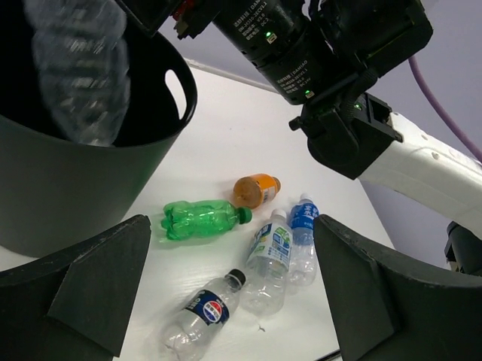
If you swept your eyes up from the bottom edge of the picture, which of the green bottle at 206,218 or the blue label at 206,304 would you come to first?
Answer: The blue label
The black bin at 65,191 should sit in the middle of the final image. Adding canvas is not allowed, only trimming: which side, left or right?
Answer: Right
